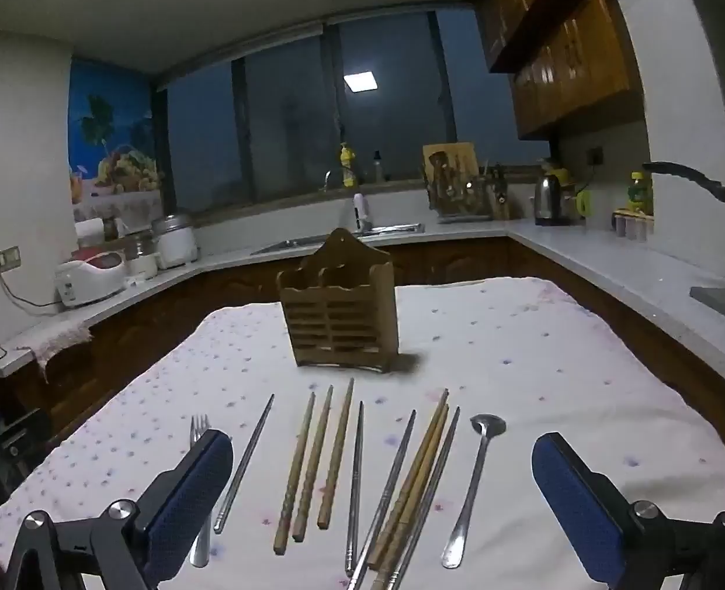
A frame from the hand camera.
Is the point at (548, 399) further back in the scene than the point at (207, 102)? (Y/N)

N

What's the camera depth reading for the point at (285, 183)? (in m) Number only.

2.52

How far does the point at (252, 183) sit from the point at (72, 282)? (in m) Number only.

1.58

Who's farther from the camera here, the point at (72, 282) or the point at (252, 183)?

point at (252, 183)

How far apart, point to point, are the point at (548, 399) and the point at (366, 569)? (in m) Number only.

0.29

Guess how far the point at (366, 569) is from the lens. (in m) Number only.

0.20

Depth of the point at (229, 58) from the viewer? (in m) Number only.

2.12

